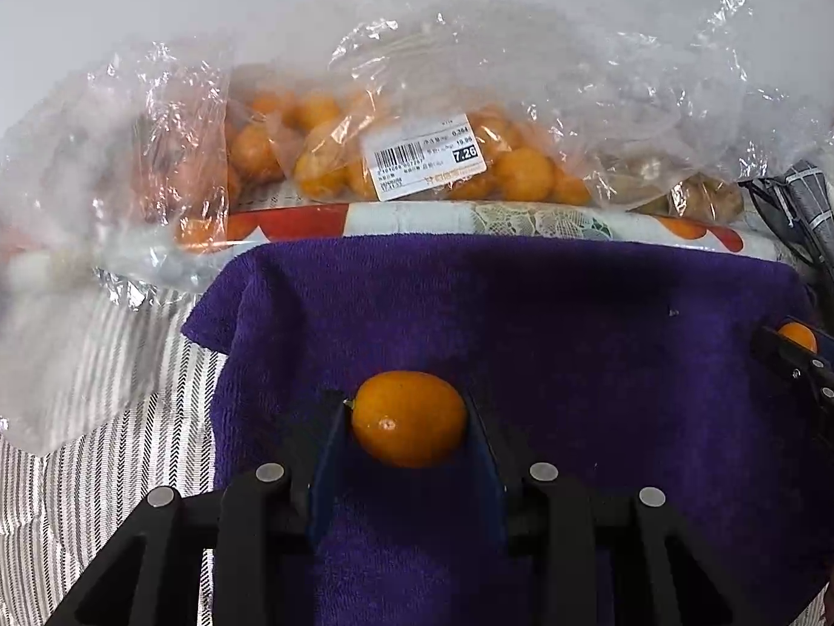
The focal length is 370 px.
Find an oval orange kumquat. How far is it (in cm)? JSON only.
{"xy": [410, 418], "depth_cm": 10.3}
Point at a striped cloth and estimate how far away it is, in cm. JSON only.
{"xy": [103, 432], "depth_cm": 12.8}
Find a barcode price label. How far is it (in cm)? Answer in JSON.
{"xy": [424, 159], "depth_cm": 17.8}
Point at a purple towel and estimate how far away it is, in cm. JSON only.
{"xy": [563, 323], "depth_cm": 15.3}
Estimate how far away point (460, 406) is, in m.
0.109
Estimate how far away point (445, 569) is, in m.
0.107
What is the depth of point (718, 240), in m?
0.160
